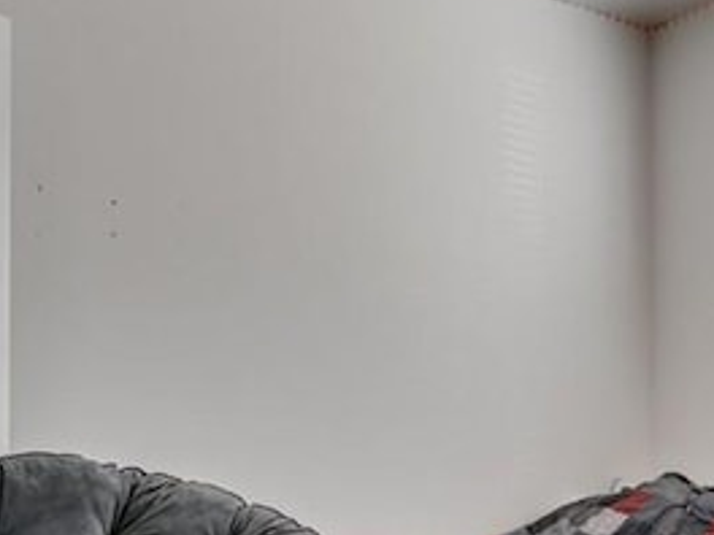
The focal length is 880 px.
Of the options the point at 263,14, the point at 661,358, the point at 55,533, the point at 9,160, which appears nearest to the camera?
the point at 55,533

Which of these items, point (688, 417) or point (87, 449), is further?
point (688, 417)

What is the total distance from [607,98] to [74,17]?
6.69 feet

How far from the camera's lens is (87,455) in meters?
2.53

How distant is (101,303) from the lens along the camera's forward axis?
102 inches

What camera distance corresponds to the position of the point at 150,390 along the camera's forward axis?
263 cm

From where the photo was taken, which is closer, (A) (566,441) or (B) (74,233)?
(B) (74,233)

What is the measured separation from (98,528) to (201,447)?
2.03 feet

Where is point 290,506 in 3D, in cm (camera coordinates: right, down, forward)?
(-20, 76, 281)

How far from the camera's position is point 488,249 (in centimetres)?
327

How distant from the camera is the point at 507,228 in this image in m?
3.32

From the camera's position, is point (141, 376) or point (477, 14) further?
point (477, 14)

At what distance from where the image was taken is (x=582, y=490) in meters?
3.41

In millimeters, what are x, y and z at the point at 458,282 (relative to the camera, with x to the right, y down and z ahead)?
(376, 57, 3198)

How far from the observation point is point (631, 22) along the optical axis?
12.1ft

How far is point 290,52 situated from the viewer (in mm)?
2955

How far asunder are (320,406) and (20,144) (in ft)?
3.70

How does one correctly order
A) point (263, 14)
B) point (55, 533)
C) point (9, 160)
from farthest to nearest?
1. point (263, 14)
2. point (9, 160)
3. point (55, 533)

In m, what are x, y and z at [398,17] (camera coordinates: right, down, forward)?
(0.16, -0.85, 3.16)

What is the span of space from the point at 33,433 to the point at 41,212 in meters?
0.58

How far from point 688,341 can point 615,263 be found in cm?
45

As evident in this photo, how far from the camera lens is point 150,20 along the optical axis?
2.74 m

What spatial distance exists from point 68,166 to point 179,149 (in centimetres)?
31
